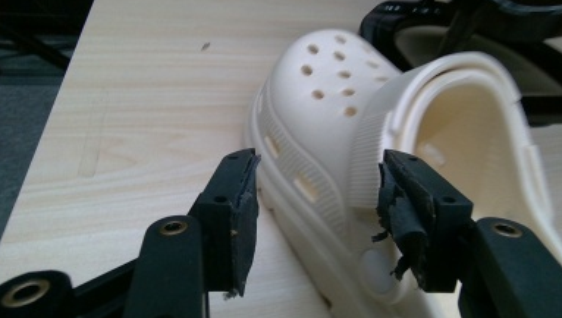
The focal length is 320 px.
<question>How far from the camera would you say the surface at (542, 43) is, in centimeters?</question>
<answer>Approx. 39.5 cm.</answer>
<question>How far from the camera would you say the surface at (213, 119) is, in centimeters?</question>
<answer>Approx. 24.4 cm.</answer>
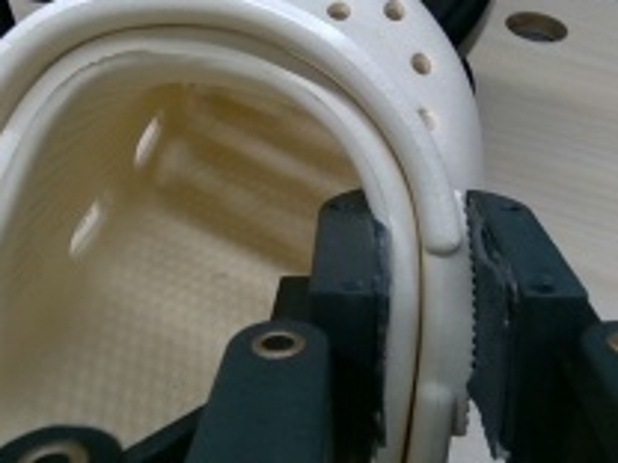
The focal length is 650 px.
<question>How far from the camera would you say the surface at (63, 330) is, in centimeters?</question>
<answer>Approx. 16.8 cm.</answer>
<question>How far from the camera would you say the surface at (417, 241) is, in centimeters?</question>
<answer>Approx. 9.4 cm.</answer>
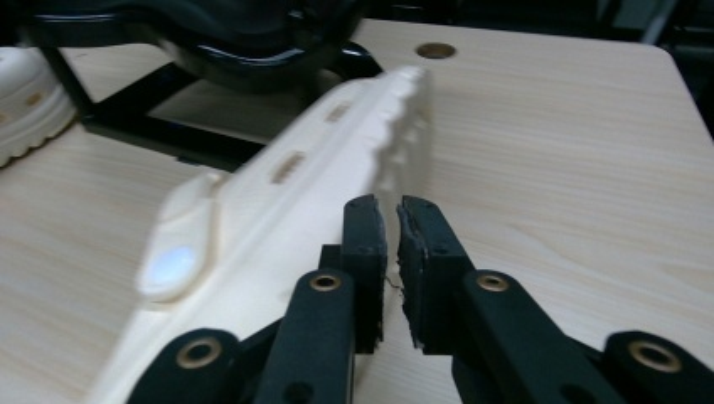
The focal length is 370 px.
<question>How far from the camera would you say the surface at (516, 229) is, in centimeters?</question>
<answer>Approx. 23.8 cm.</answer>
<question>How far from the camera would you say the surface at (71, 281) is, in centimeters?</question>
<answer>Approx. 22.5 cm.</answer>
